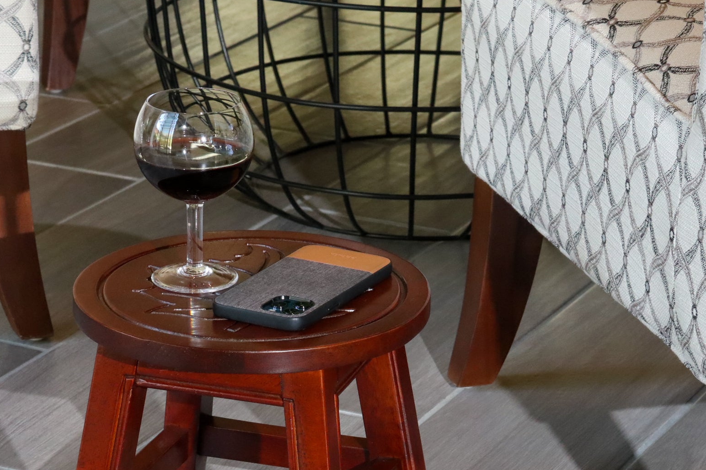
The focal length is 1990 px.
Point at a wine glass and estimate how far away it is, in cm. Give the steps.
Position in the image: (193, 169)
Endpoints: (193, 89), (195, 293)
Apparent span = sqrt((195 - 193)^2 + (293 - 89)^2) = 204 px
True span ≈ 15.7 cm
Distance from the camera = focal length * true span / apparent span = 1990 * 15.7 / 204 = 153.2 cm
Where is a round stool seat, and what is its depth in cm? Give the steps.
Position in the image: (230, 341)
Endpoints: (74, 303), (428, 314)
Apparent span = sqrt((428 - 74)^2 + (314 - 303)^2) = 354 px
True span ≈ 26.7 cm
Distance from the camera = focal length * true span / apparent span = 1990 * 26.7 / 354 = 150.1 cm
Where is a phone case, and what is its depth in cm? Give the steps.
Position in the image: (302, 286)
Endpoints: (214, 312), (389, 261)
Apparent span = sqrt((389 - 214)^2 + (312 - 261)^2) = 182 px
True span ≈ 14.0 cm
Distance from the camera = focal length * true span / apparent span = 1990 * 14.0 / 182 = 153.1 cm
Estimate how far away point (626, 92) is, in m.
1.514
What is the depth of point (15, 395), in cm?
198.3
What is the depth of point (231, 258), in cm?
160.6
